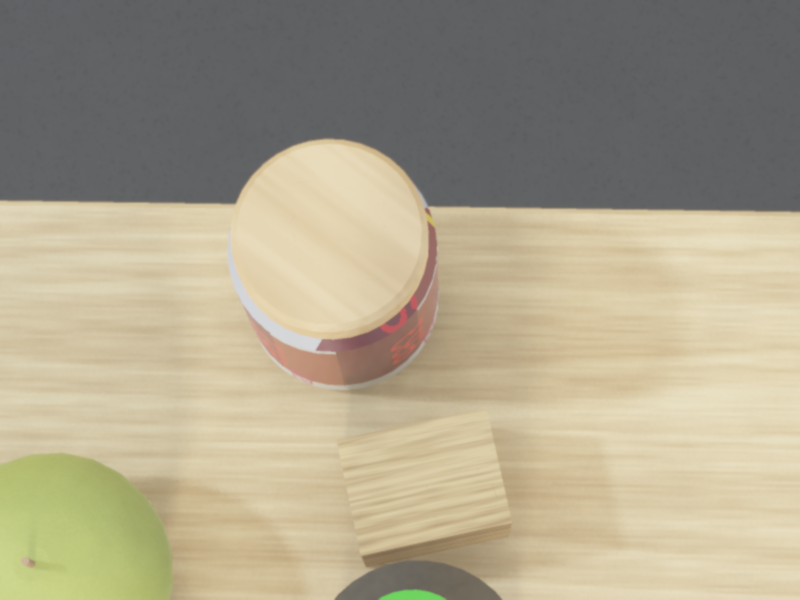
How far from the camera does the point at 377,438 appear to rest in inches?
27.64

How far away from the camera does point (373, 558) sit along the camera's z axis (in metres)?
0.71

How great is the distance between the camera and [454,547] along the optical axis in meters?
0.73

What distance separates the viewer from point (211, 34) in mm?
1412

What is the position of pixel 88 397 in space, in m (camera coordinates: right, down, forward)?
(-0.105, 0.033, 0.751)

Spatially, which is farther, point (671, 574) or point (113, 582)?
point (671, 574)

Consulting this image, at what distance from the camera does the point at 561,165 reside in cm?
139.0

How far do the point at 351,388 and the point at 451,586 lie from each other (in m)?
0.17

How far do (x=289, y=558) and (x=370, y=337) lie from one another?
0.10m

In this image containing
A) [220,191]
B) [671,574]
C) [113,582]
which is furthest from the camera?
[220,191]

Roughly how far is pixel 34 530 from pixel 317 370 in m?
0.10

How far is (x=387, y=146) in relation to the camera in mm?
1395

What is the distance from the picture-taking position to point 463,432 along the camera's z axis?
0.70 m

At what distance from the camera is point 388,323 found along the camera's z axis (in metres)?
0.67

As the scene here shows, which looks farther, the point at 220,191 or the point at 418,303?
the point at 220,191

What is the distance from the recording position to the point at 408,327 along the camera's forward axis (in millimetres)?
688

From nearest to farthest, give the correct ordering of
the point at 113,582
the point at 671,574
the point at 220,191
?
1. the point at 113,582
2. the point at 671,574
3. the point at 220,191

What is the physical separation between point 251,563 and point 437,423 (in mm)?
86

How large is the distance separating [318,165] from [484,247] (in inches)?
4.32

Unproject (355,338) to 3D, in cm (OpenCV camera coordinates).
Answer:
(-1.3, 1.2, 67.2)

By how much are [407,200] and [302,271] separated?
38mm

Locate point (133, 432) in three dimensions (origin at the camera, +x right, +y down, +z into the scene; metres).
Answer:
(-0.090, 0.045, 0.748)
